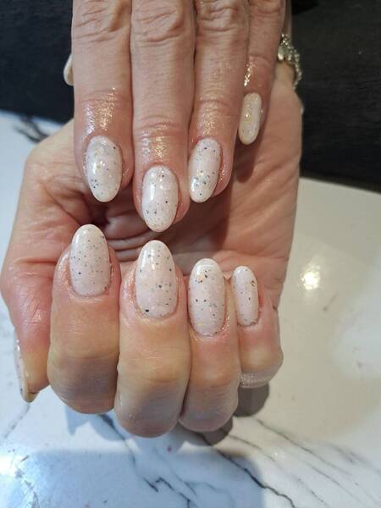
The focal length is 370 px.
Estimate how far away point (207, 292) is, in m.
0.12
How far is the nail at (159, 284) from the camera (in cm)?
11.5
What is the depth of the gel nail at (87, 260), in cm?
11.4
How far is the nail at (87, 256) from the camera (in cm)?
11.4
